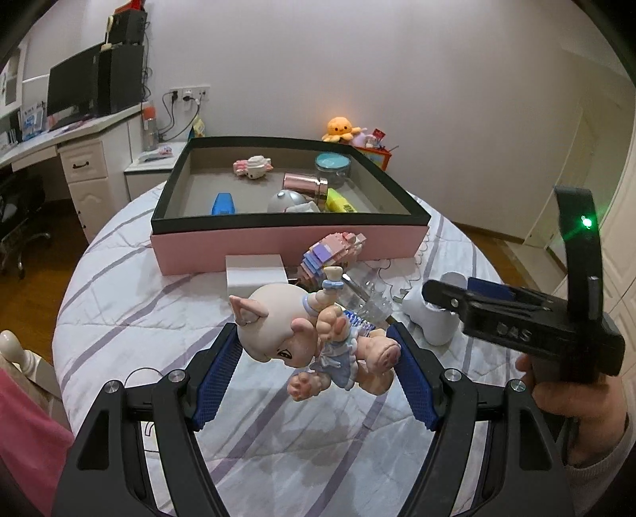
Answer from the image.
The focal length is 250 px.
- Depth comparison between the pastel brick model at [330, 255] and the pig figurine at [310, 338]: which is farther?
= pastel brick model
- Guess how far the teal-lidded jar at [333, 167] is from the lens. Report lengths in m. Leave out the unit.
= 0.352
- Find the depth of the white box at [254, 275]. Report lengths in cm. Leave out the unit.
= 19.1
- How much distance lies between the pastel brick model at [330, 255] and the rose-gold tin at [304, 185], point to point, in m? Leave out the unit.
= 0.113
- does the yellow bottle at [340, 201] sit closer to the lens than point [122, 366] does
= no
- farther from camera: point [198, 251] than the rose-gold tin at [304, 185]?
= no
